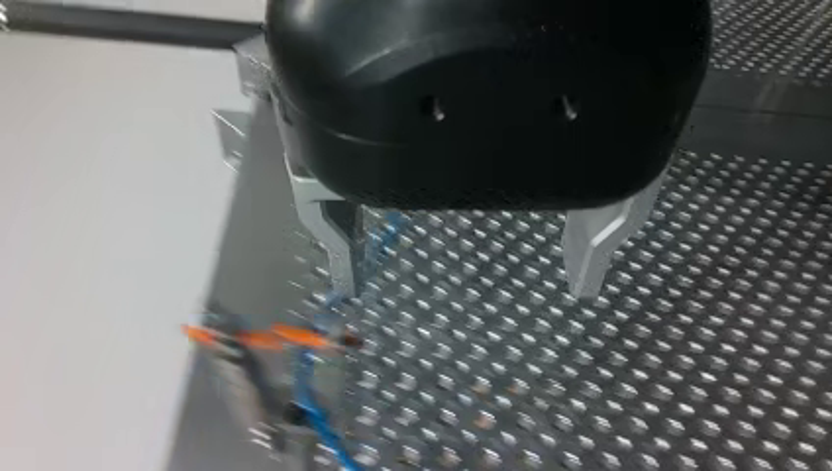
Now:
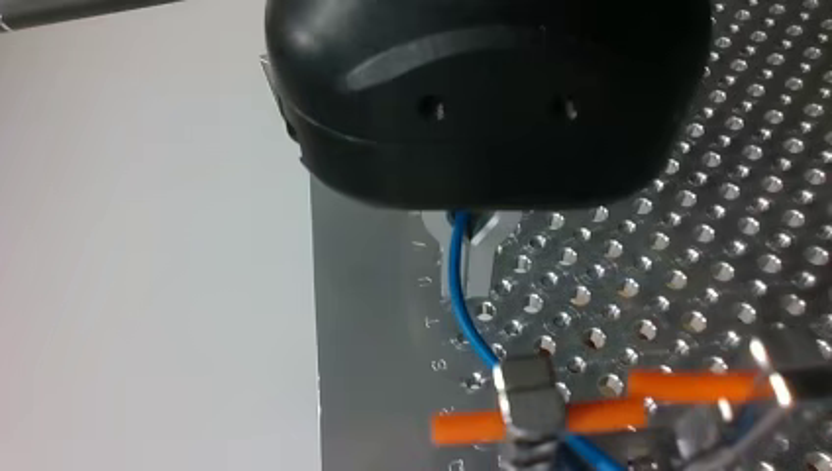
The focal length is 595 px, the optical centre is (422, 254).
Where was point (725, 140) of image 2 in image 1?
[544, 260]
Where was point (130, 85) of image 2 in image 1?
[104, 108]
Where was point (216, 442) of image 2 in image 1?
[90, 401]
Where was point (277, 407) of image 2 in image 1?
[147, 384]
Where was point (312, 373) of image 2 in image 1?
[182, 365]
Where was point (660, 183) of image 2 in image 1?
[486, 280]
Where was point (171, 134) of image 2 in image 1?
[127, 156]
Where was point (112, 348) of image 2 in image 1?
[27, 313]
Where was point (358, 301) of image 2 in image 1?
[234, 317]
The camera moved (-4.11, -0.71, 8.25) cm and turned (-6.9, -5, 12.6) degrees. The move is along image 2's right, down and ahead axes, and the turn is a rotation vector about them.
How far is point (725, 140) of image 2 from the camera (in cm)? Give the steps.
In image 1: (544, 260)
Lens distortion: small
With the camera's turn undone = (544, 260) rotated by (6.9, 5, -12.6) degrees = (591, 154)
Shift in x = 591 - 725 = -134 px
Pixels from centre = 591 - 422 = 169 px
Depth = (focal length * move right - pixels from centre * move ahead) / shift = (595 * (-4.11) - 169 * 8.25) / (-134) = (-2445.45 - 1394.25) / (-134) = -3839.7 / (-134) = 28.7 cm
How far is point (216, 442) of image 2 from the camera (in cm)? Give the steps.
In image 1: (90, 401)
Lens distortion: small
With the camera's turn undone = (90, 401) rotated by (6.9, 5, -12.6) degrees = (192, 381)
Shift in y = 381 - 442 = -61 px
Pixels from centre = 381 - 254 = 127 px
Depth = (focal length * move down - pixels from centre * move ahead) / shift = (595 * (-0.71) - 127 * 8.25) / (-61) = (-422.45 - 1047.75) / (-61) = -1470.2 / (-61) = 24.1 cm
